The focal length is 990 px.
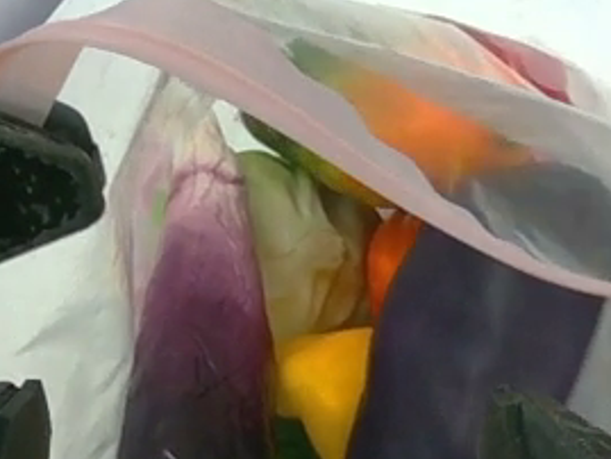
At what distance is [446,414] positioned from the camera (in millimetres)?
233

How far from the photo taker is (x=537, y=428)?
4.81 inches

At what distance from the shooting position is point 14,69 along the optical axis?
132 millimetres

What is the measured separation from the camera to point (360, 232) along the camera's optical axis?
1.102 feet

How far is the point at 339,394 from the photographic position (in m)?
0.277

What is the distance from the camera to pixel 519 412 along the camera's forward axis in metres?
0.132

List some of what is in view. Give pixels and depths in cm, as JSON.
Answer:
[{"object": "yellow pepper", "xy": [321, 403], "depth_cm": 27.8}]

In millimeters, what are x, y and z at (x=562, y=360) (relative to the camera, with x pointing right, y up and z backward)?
(60, -31, -232)

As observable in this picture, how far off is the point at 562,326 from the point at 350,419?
0.067 m

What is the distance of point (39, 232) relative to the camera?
0.139m

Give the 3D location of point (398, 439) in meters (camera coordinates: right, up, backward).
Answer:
(0.023, -0.051, -0.238)

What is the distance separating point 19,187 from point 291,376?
0.547ft

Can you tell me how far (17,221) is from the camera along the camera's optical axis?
0.445 feet
